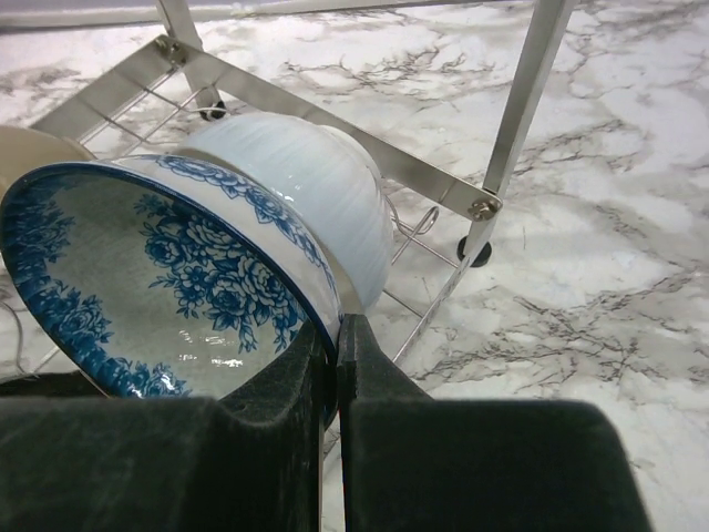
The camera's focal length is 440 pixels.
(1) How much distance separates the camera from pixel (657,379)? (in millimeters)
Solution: I'd say 262 mm.
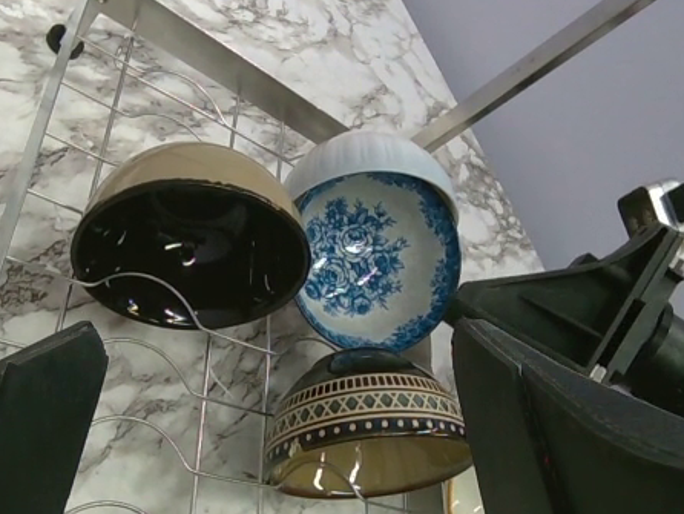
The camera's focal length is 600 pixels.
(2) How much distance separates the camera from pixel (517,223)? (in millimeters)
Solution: I'd say 819 mm.
